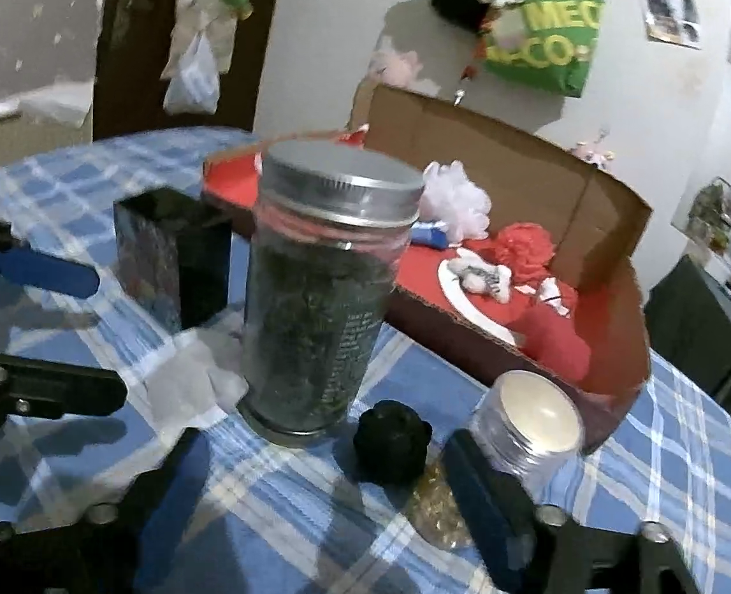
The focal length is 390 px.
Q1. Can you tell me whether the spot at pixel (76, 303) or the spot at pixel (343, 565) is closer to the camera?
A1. spot at pixel (343, 565)

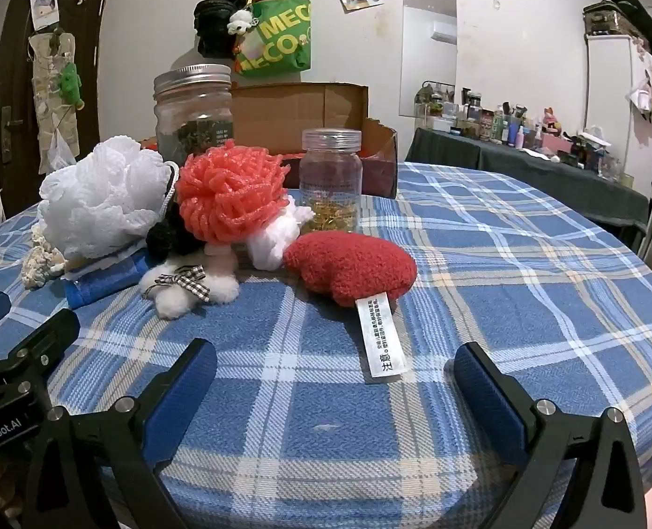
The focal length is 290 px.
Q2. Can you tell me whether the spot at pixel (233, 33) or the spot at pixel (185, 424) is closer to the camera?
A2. spot at pixel (185, 424)

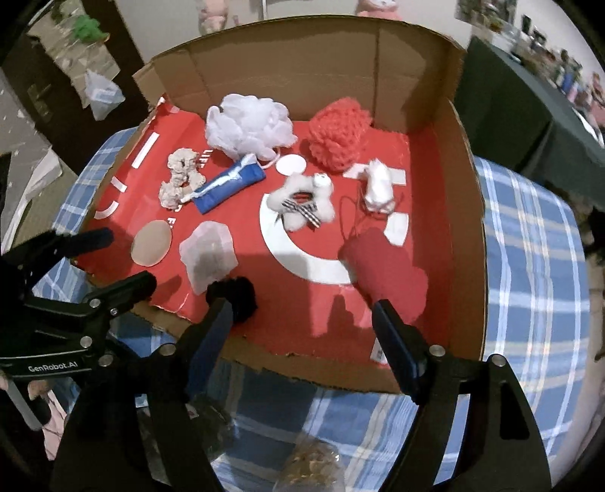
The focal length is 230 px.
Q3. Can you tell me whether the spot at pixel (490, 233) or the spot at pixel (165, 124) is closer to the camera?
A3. spot at pixel (490, 233)

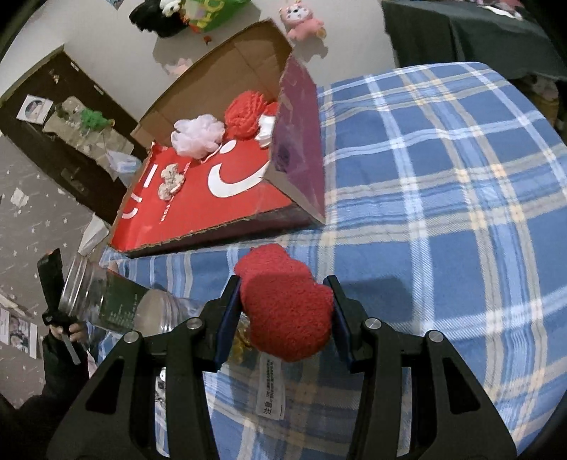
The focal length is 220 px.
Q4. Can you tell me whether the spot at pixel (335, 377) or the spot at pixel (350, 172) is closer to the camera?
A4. spot at pixel (335, 377)

